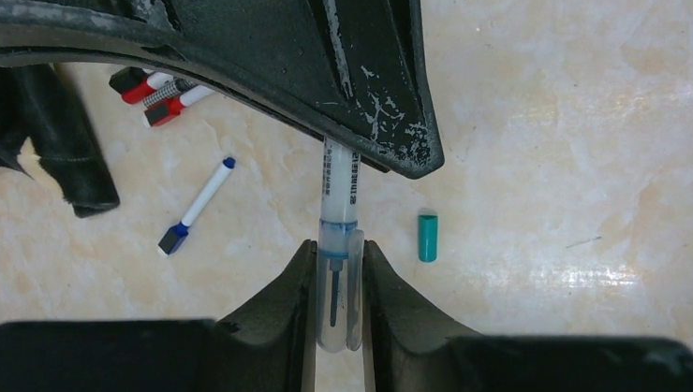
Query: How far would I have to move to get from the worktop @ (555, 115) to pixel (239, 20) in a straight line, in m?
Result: approx. 0.207m
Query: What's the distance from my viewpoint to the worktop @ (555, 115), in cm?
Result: approx. 23.7cm
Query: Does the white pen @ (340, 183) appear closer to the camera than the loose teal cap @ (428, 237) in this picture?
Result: yes
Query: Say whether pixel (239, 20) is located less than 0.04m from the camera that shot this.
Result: no
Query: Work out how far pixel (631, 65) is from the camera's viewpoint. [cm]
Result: approx. 22.1cm
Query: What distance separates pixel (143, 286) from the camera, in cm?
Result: approx. 36.7cm
